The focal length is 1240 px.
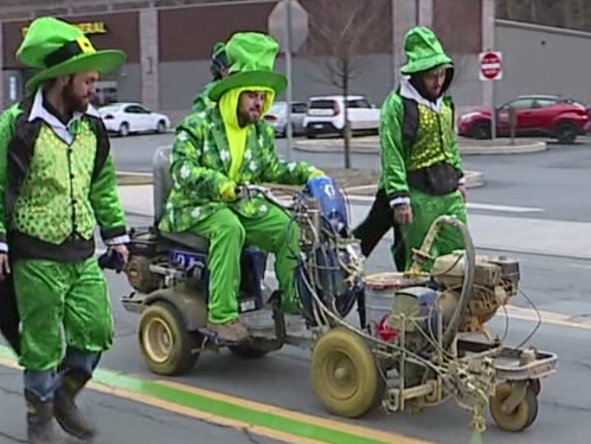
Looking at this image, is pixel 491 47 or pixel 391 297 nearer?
pixel 391 297

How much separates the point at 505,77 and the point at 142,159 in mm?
22736

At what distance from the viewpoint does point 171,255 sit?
295 inches

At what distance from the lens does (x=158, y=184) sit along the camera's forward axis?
760 cm

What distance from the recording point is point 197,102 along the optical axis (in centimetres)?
710

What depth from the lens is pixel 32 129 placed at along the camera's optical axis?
529cm

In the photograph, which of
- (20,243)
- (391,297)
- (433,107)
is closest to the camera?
(20,243)

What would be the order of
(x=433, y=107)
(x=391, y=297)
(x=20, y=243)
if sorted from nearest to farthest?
1. (x=20, y=243)
2. (x=391, y=297)
3. (x=433, y=107)

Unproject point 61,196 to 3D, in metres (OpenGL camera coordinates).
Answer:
(-1.02, 0.11, -5.35)

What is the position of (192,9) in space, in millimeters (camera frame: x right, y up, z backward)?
(-4483, 9187, -53558)

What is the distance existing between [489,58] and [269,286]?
83.2ft

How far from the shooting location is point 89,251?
5.47m

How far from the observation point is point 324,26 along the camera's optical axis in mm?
34690

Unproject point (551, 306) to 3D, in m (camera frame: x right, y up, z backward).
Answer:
(2.02, -0.67, -9.92)

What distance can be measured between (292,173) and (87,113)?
1835 mm

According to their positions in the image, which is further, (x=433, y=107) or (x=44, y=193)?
(x=433, y=107)

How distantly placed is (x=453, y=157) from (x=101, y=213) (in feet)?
8.68

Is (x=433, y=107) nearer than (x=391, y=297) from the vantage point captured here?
No

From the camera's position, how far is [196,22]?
53.5m

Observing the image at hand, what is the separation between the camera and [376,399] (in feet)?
20.2

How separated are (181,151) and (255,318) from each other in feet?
3.48

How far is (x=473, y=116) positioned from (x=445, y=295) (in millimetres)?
34760

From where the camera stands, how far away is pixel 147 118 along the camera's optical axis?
49.0 meters
